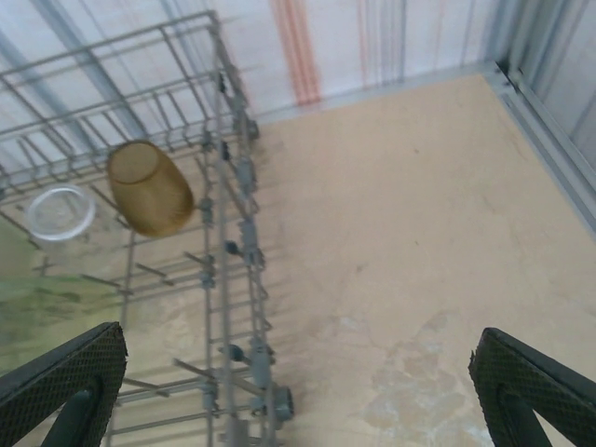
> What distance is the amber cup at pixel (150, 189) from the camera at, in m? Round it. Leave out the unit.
0.33
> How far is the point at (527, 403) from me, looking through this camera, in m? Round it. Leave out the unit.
0.07
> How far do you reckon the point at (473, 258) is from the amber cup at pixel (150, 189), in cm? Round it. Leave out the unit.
31
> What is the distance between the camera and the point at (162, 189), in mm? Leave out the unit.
341
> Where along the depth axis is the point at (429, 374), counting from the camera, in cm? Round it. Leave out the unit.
31
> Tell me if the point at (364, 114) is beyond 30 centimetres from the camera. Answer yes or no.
yes
